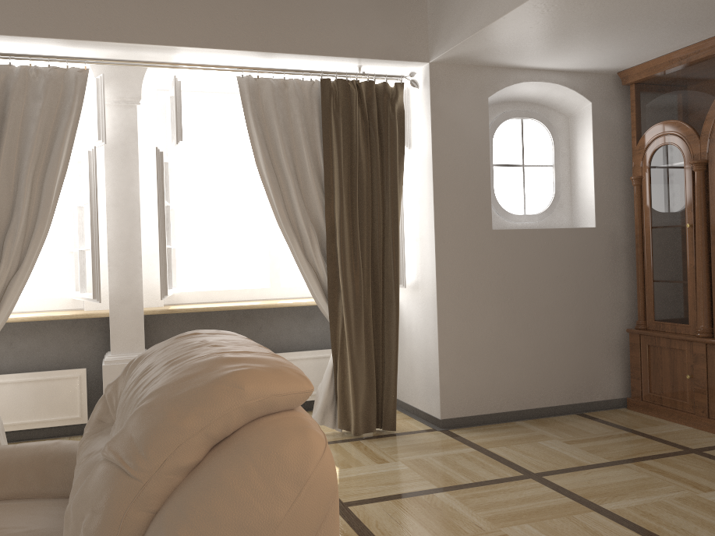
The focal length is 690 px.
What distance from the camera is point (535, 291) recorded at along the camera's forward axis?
4.59 metres

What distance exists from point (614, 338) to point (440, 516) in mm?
2423

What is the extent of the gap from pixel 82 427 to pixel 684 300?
12.9 ft

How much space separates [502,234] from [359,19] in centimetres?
163

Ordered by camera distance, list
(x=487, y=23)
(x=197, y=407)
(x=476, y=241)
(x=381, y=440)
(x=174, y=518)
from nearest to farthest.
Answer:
(x=174, y=518)
(x=197, y=407)
(x=487, y=23)
(x=381, y=440)
(x=476, y=241)

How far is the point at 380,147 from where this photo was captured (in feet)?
14.3

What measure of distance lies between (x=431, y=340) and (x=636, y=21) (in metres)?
2.18

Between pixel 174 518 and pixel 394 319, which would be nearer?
pixel 174 518

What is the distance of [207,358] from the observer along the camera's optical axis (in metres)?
1.54

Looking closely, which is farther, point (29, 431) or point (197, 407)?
point (29, 431)

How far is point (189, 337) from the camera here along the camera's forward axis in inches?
77.3

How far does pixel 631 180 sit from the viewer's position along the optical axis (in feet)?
15.9

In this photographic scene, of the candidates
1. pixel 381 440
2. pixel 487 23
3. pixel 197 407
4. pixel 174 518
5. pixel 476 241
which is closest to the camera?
pixel 174 518

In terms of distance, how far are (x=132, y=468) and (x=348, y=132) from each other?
324 cm

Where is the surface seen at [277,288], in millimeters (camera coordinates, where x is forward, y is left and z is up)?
(5034, 580, -150)

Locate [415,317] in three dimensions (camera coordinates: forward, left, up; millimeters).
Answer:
(4667, -388, -333)

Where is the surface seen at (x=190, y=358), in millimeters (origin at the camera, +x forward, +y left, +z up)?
(1601, 387, -211)

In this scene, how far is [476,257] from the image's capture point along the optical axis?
14.6 ft

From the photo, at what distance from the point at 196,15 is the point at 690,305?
3406 mm

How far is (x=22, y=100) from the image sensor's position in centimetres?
372

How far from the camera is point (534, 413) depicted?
4587 millimetres

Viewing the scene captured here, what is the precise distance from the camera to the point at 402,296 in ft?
15.9

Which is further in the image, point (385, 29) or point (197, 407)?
point (385, 29)
